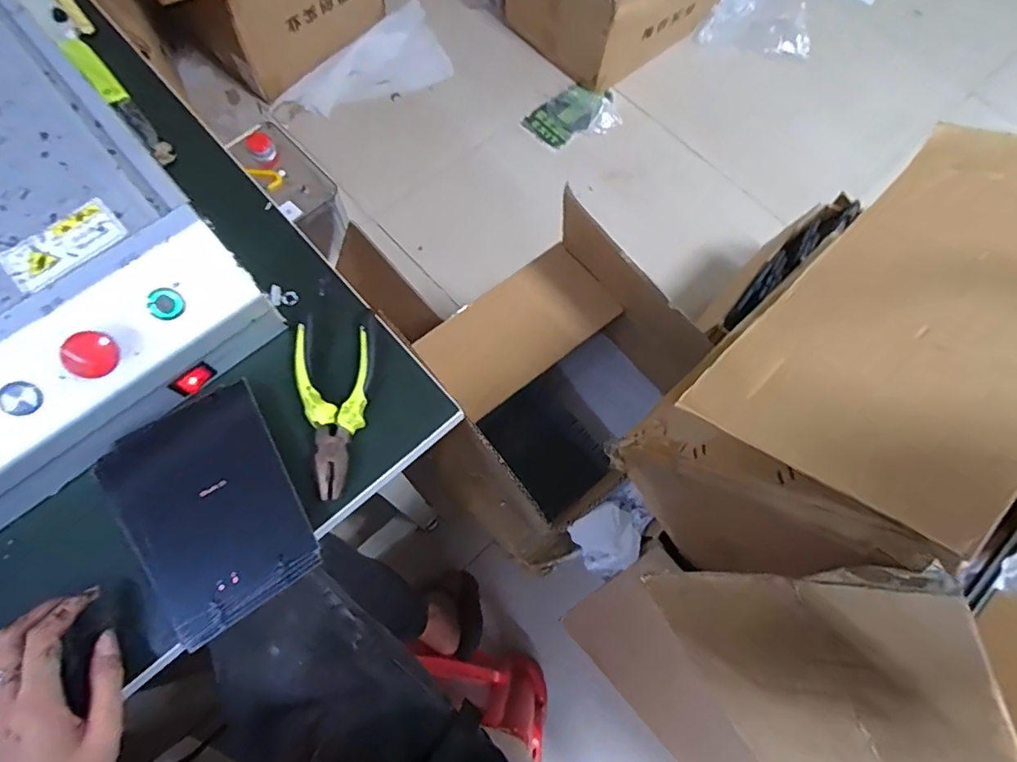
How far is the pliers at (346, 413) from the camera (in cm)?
43.1
